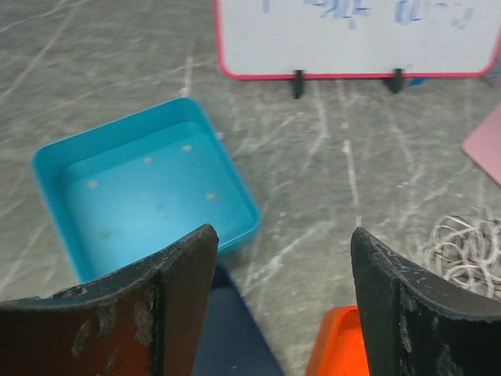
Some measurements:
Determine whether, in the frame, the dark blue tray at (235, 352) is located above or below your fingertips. Below
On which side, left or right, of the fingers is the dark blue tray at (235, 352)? Left
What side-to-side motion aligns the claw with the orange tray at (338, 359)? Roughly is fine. Right: 5 centimetres
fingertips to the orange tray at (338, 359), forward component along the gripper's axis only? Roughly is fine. About 1 centimetre
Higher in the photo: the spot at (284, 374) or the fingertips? The fingertips
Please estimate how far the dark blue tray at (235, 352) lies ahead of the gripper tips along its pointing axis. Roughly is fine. About 1 centimetre
